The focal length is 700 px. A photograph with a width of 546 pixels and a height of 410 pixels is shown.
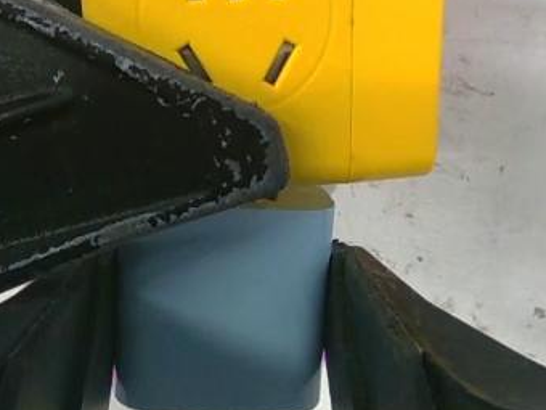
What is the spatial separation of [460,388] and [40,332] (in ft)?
0.176

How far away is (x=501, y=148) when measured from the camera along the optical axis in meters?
0.256

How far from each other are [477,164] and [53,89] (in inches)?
7.63

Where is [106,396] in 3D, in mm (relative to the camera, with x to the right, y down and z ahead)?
(-31, 36, 131)

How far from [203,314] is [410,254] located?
6.10 inches

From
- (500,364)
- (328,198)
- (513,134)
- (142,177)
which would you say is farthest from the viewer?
(513,134)

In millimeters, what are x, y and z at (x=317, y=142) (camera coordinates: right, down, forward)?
(7, -10, 115)

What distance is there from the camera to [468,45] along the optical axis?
0.865ft

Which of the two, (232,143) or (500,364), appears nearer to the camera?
(500,364)

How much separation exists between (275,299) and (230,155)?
1.36 inches

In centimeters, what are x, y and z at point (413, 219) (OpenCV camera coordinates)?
(5.3, 0.5, 27.1)

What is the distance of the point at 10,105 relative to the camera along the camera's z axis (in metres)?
0.097

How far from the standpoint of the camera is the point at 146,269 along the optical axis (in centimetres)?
12.7

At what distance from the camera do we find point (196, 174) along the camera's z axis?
107mm

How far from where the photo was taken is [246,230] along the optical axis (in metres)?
0.127

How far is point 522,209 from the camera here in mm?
252

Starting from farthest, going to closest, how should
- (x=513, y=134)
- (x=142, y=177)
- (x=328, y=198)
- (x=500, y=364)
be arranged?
1. (x=513, y=134)
2. (x=328, y=198)
3. (x=142, y=177)
4. (x=500, y=364)

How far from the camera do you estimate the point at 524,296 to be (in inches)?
9.88

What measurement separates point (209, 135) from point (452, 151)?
0.177 meters

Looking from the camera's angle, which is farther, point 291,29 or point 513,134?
point 513,134

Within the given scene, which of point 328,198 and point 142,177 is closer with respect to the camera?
point 142,177

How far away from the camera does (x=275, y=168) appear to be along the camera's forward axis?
0.110m

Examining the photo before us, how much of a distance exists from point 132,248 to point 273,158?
3.5cm
